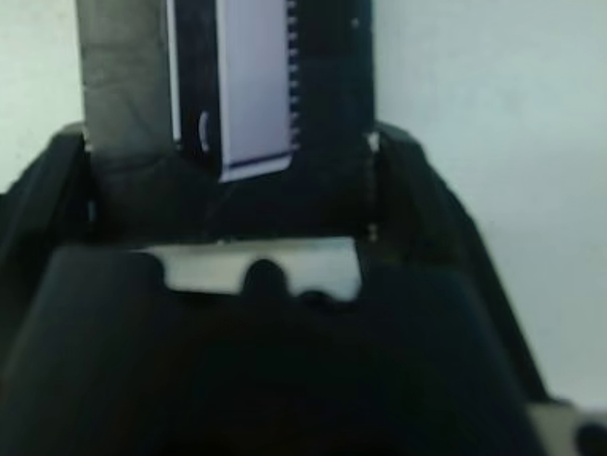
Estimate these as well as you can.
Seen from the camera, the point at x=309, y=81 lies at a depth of 9.8 centimetres.
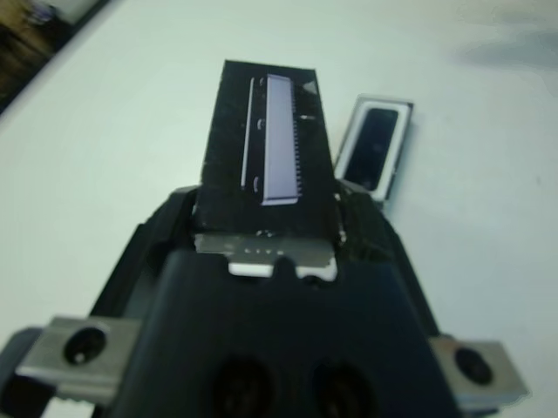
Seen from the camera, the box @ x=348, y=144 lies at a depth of 24.2 centimetres.
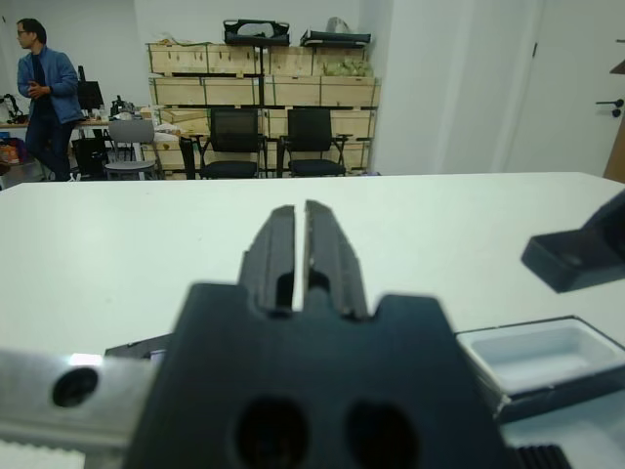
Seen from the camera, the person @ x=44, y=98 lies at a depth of 231.1 centimetres.
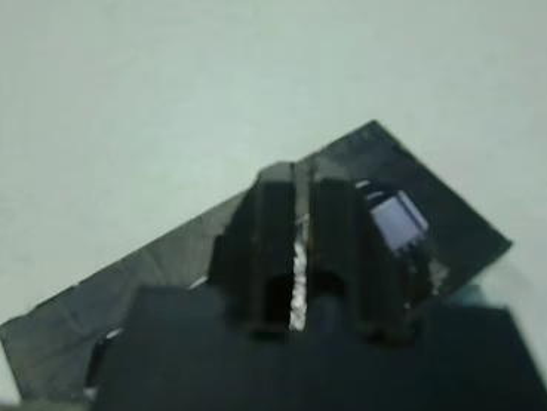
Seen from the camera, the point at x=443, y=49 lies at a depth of 17.2 centimetres.
